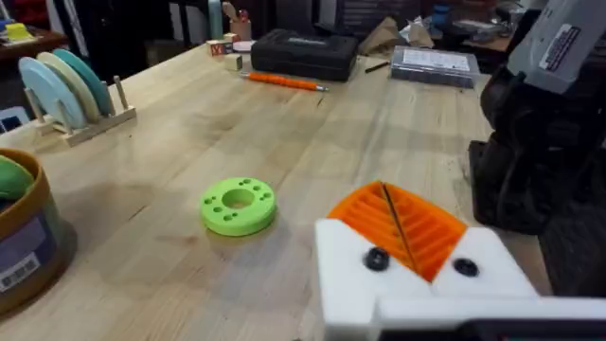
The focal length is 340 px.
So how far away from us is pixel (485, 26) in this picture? about 123.5 centimetres
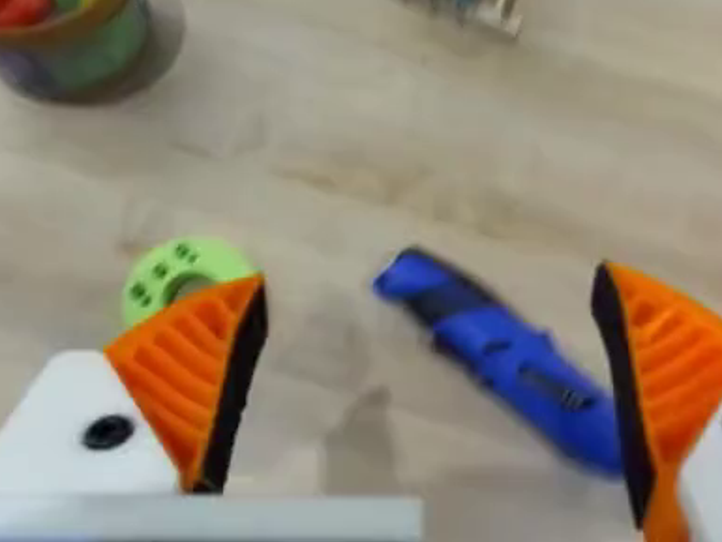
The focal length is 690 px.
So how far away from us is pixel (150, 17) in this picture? about 51.4 centimetres
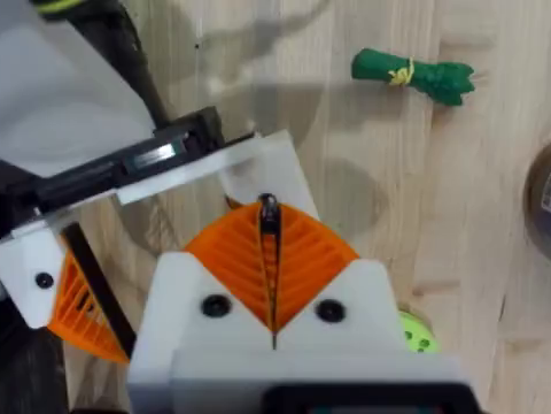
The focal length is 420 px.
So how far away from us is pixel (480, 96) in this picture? about 36.9 centimetres
